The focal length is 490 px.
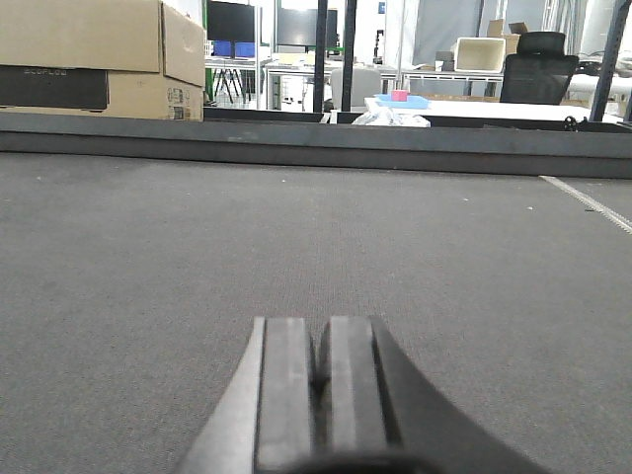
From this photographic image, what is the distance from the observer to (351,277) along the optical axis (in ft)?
1.657

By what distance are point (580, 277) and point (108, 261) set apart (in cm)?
50.6

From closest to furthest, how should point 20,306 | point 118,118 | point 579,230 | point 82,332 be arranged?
point 82,332 → point 20,306 → point 579,230 → point 118,118

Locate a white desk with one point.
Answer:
[474, 111]

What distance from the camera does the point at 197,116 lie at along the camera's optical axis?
1.226 meters

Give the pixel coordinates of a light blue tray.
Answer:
[420,102]

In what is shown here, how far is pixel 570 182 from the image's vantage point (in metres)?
0.861

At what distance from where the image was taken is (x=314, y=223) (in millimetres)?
657

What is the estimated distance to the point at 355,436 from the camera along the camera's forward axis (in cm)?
7.7

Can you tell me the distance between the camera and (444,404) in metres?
0.085

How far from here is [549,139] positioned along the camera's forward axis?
2.985ft

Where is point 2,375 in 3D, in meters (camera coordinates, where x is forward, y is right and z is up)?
(0.355, -0.226, -0.112)

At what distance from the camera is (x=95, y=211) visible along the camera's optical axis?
0.695 meters

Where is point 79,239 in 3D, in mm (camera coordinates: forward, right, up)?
(599, -287, -23)

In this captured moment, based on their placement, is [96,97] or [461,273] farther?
[96,97]

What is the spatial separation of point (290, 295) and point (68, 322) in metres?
0.194

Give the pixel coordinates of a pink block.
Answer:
(400, 96)

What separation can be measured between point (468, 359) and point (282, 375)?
0.323 meters

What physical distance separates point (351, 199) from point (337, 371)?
670mm

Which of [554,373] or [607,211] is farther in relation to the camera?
[607,211]
